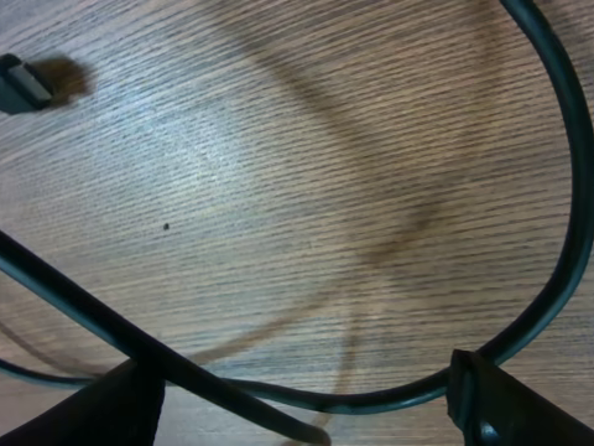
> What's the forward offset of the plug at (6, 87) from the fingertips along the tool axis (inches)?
3.4 inches
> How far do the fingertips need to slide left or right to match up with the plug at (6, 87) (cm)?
11.7 centimetres to the left
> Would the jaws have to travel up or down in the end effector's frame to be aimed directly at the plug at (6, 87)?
up
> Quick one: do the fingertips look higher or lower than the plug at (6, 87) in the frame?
lower
